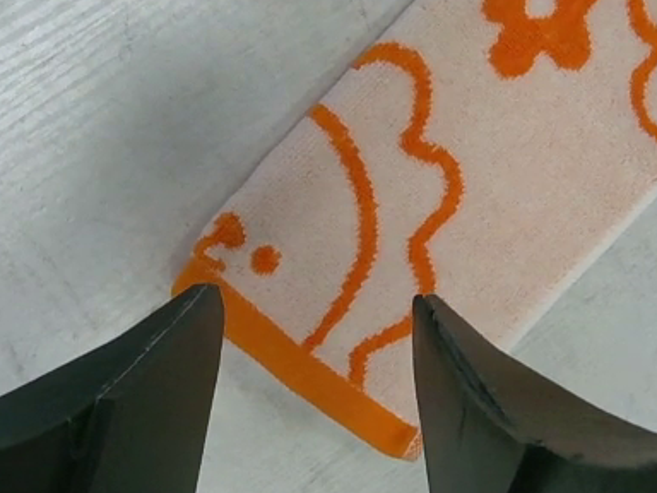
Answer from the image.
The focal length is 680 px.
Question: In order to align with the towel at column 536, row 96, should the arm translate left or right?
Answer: Right

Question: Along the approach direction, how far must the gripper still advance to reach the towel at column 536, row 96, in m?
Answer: 0.110 m

